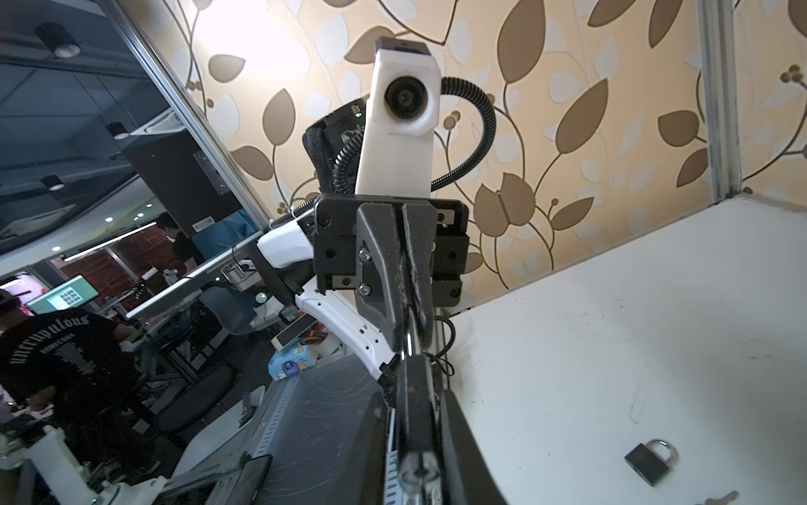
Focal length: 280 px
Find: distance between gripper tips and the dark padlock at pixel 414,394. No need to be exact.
1 centimetre.
